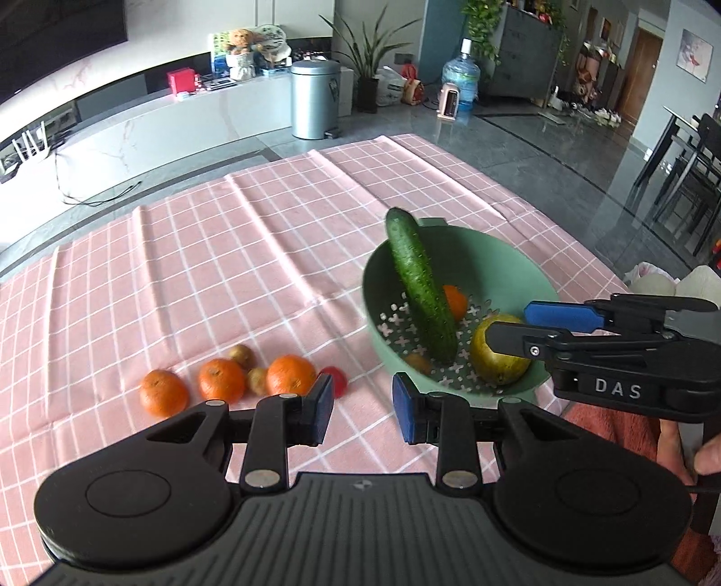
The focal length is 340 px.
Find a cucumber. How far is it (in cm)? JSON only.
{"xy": [431, 314], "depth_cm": 30.5}
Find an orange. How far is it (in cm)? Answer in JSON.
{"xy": [163, 393], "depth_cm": 24.8}
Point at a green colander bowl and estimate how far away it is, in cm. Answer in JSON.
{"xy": [499, 279], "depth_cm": 35.6}
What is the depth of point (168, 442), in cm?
7.2
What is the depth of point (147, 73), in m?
1.190
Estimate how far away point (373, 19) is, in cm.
161.3
